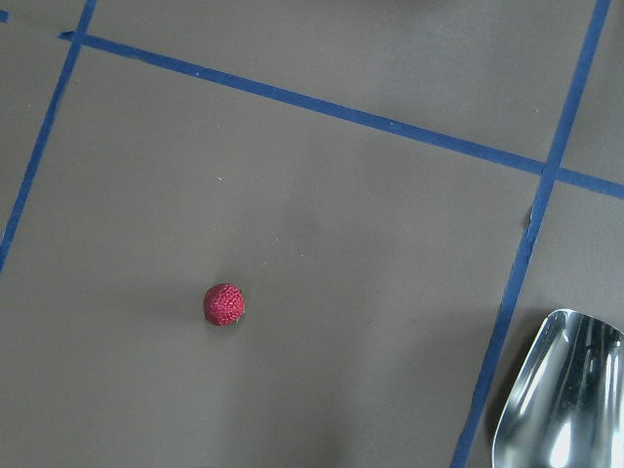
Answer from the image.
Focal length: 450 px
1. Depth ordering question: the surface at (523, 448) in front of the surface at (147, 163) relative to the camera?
yes
